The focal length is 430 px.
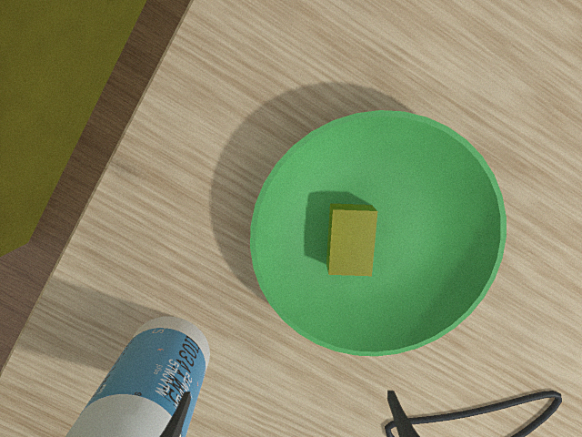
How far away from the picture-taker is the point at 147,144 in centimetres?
24.7

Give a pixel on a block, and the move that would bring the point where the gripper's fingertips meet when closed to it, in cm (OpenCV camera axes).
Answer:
[351,239], offset (3.5, -5.0, 9.0)

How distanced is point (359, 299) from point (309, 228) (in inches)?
2.14

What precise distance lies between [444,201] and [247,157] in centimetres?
11.7

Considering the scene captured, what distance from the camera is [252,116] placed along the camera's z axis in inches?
9.60

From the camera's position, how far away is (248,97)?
0.241 meters

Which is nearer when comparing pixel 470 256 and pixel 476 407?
pixel 470 256

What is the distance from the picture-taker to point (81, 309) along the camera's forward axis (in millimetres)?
273

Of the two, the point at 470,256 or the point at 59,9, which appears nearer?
the point at 470,256

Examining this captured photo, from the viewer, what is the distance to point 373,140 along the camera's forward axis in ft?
0.772

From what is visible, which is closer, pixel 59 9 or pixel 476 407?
pixel 476 407

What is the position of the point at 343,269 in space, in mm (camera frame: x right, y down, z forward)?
(30, 29, 245)

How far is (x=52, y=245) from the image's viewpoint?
1216mm

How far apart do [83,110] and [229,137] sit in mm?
982

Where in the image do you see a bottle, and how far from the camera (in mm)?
(147,382), 210 mm

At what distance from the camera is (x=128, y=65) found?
1.098 m

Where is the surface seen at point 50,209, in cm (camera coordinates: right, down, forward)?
(-66.6, -2.4, 119.0)

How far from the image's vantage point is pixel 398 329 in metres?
0.258

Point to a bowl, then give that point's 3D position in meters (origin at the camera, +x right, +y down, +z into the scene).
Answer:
[415, 232], at (0.074, 0.008, 0.257)

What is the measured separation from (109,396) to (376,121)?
18.6cm
